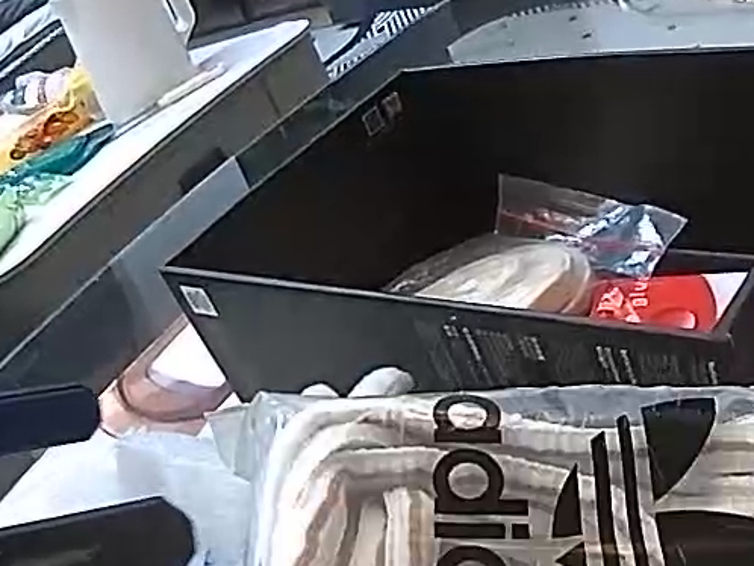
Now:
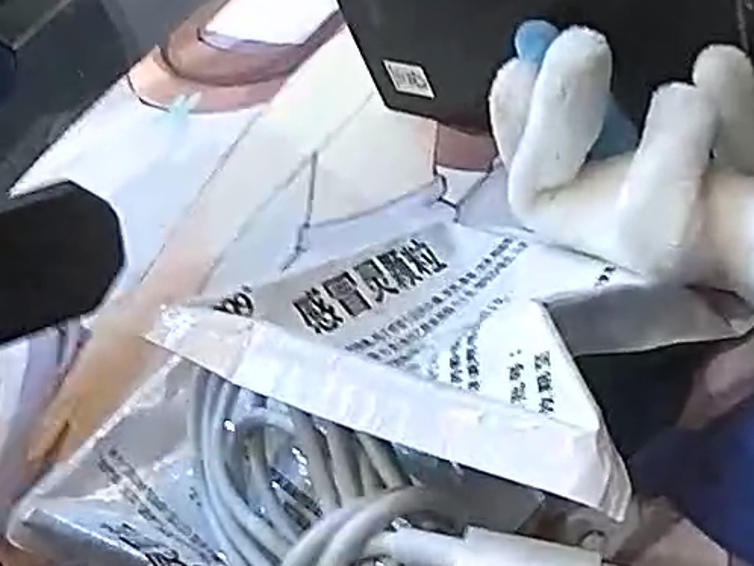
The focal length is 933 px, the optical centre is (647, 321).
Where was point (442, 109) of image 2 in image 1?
hidden
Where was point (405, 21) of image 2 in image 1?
hidden
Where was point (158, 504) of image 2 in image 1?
out of view
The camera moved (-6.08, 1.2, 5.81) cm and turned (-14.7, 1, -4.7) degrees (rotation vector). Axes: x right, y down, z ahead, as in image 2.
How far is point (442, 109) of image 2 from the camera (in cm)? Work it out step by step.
In image 1: hidden, so can't triangulate
Depth by eye ≈ 20.8 cm
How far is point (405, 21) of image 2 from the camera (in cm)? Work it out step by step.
In image 1: hidden, so can't triangulate
Depth by eye ≈ 18.8 cm
